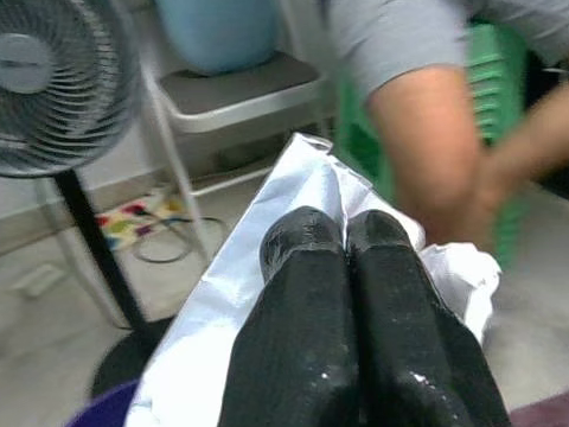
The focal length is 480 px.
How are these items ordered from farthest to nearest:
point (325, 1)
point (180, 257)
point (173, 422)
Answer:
point (180, 257)
point (325, 1)
point (173, 422)

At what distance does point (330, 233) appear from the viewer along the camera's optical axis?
0.275 ft

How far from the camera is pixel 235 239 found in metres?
0.106

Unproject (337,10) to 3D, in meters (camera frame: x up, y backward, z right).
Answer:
(0.303, -0.716, 0.078)

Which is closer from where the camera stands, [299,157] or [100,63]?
[299,157]

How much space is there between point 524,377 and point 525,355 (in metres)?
0.050

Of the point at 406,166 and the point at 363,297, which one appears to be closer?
the point at 363,297

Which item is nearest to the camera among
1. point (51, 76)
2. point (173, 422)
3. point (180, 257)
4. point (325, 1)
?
point (173, 422)

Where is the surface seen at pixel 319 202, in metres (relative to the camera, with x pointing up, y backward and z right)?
(0.002, -0.105, 0.008)

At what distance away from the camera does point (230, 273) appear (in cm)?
10.5

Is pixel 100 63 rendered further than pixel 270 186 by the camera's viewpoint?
Yes

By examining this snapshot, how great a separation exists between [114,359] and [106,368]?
0.072 feet

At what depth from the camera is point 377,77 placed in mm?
645

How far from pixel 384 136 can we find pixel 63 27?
0.409 metres

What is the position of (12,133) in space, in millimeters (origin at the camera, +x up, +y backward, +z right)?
(91, -562, -309)

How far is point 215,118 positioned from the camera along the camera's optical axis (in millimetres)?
1048

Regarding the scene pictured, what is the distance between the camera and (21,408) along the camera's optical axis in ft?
3.175

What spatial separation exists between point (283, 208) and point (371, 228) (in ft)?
0.067

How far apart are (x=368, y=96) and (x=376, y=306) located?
24.88 inches

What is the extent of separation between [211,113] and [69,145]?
0.484m

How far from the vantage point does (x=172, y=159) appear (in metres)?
1.203

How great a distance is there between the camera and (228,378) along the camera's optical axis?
0.203 feet

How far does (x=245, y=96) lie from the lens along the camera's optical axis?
1.091 metres
